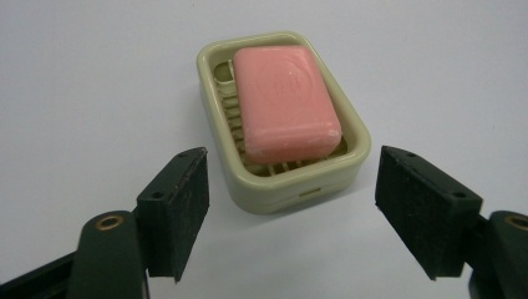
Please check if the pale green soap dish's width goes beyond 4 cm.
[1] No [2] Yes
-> [2]
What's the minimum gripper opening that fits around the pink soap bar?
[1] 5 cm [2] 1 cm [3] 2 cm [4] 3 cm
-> [1]
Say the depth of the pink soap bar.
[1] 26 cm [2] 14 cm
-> [2]
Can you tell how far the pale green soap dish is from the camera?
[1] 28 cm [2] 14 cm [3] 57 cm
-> [2]
